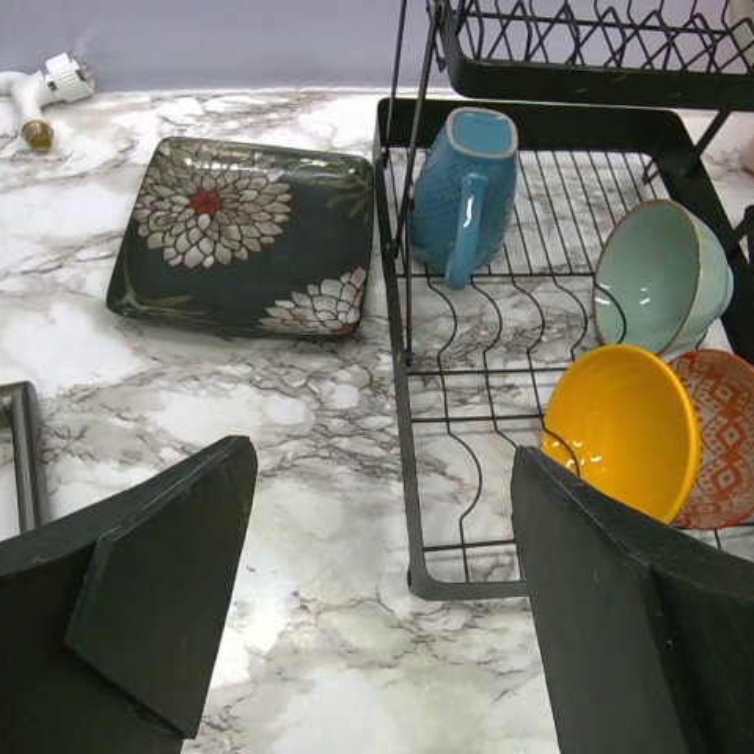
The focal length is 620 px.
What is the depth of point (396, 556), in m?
0.411
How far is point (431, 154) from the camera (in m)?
0.444
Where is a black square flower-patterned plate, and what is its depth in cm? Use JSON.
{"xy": [247, 242], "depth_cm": 51.0}
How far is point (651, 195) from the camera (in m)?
0.599
